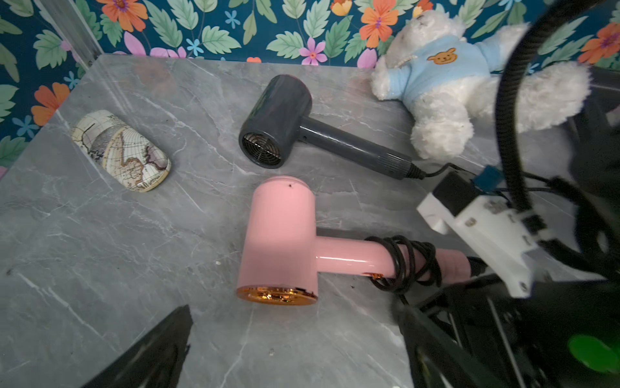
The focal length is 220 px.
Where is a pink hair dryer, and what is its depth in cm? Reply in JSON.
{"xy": [287, 253], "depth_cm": 18.5}
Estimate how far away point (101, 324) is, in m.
0.21
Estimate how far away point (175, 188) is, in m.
0.29
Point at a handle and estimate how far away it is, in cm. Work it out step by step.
Position in the image: (371, 155)
Opposite edges: (300, 127), (409, 170)
Size in pixels = sqrt((409 - 300)^2 + (170 - 127)^2) = 117 px
Physical size ≈ 16.4 cm
Distance from the camera = focal length * physical size / size in pixels = 220 * 16.4 / 117 = 30.8 cm
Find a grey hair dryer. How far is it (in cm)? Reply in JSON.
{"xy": [278, 123], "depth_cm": 28.1}
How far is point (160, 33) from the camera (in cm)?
44.5
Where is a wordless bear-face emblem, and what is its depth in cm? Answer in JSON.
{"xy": [446, 57], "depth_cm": 34.1}
